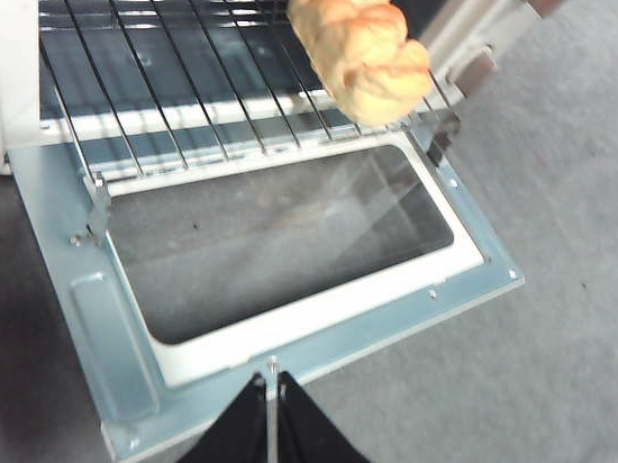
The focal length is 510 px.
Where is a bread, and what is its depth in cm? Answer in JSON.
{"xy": [364, 52], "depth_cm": 28.4}
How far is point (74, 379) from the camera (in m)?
0.26
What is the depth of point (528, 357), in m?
0.39
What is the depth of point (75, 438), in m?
0.25
